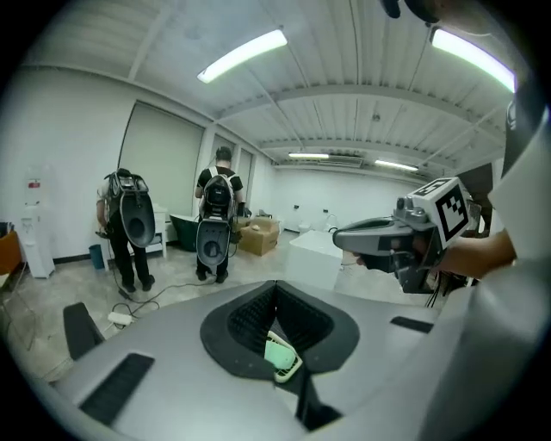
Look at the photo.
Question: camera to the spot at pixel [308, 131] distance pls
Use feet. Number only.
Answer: 9.1

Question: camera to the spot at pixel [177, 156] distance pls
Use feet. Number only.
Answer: 7.1

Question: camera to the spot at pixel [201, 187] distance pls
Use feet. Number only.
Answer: 4.3

